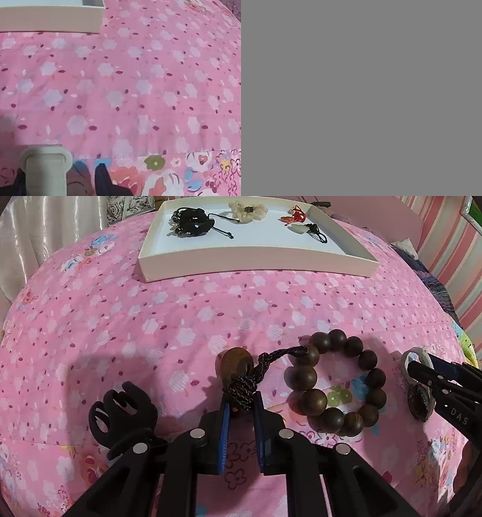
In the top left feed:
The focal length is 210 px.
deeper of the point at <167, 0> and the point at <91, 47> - The point at <167, 0>
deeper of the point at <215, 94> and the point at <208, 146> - The point at <215, 94>
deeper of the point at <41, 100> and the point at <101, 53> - The point at <101, 53>
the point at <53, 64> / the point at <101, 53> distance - 5.0 centimeters
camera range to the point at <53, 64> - 19.0 centimeters
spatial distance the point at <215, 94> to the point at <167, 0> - 17.7 centimeters
